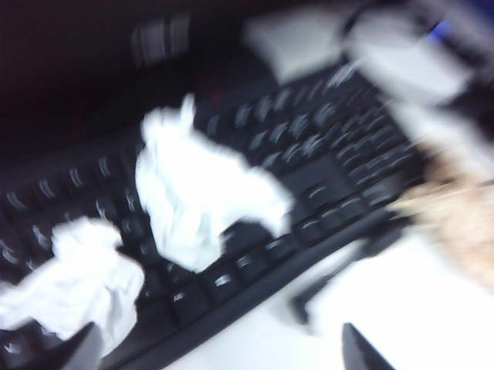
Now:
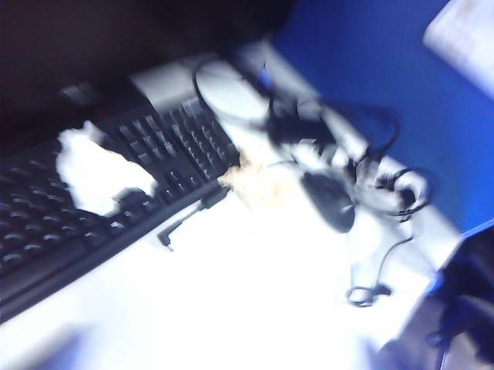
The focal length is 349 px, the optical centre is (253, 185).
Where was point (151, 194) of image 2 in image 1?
[283, 229]
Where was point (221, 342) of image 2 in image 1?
out of view
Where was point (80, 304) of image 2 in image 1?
out of view
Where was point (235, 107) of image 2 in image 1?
[412, 77]
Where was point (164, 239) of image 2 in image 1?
[297, 311]
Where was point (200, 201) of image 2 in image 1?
[358, 243]
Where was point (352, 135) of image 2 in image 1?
out of view
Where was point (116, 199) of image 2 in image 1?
[225, 235]
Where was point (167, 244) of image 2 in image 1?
[303, 322]
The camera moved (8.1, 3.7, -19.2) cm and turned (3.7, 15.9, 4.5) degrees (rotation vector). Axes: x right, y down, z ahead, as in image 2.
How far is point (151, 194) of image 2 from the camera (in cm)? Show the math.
Same point in image 1: (283, 229)
Lens distortion: small
With the camera's turn undone = (283, 229) rotated by (-3.7, -15.9, -4.5) degrees = (190, 254)
Parallax in y = 254 - 194 = 60 px
Pixels from centre = 254 - 185 = 69 px
Depth = (focal length * move down - pixels from centre * move ahead) / parallax = (349 * 3.7 - 69 * (-19.2)) / 60 = (1291.3 - (-1324.8)) / 60 = 2616.1 / 60 = 43.6 cm
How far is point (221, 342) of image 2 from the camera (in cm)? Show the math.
Same point in image 1: out of view, so can't triangulate
Estimated depth: about 39.7 cm
